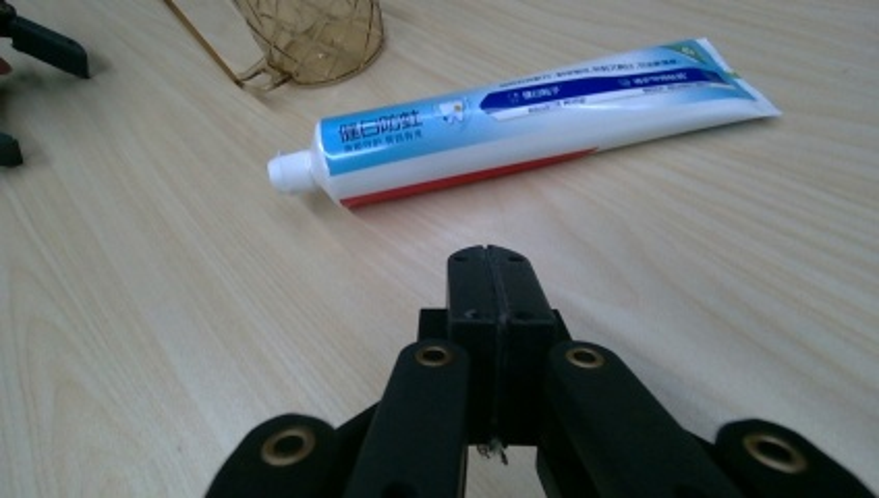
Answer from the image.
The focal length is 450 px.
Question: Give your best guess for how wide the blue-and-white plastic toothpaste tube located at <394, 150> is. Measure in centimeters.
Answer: 3.5 cm

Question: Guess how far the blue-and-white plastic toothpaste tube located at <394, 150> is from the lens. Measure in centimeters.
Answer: 17.8 cm

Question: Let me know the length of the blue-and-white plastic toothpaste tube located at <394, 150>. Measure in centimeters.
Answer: 20.5 cm

